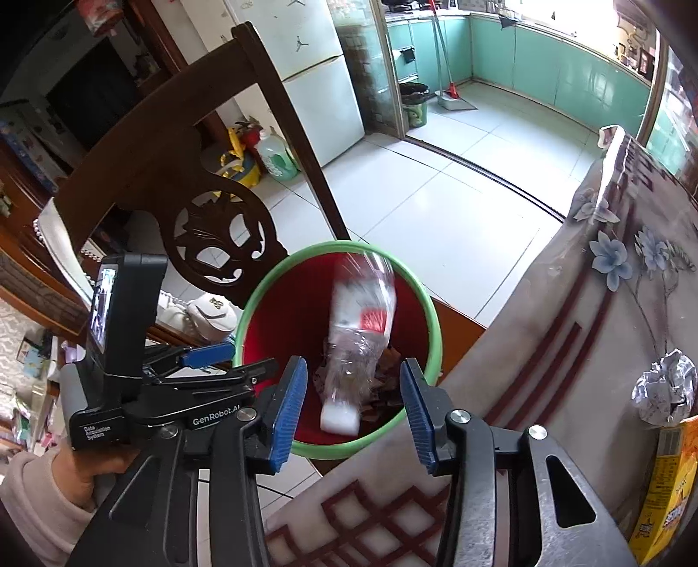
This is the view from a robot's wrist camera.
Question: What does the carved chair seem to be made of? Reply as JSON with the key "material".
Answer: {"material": "wood"}

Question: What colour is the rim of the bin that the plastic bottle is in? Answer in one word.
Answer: Green

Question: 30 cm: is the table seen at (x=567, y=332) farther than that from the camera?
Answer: no

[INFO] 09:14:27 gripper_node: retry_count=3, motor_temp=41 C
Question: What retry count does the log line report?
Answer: 3 retries

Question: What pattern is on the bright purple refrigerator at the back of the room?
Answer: The refrigerator is white, not purple.

